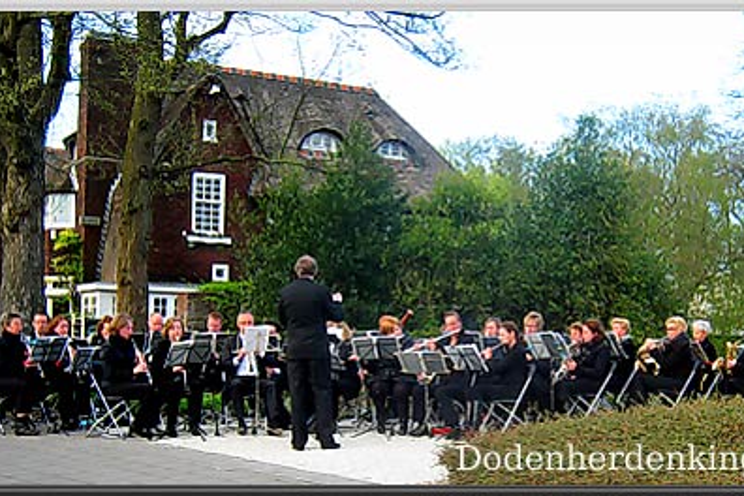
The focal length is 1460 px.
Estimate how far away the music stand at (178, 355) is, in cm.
1201.6
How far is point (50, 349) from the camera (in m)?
12.09
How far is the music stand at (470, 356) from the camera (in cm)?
1126.6
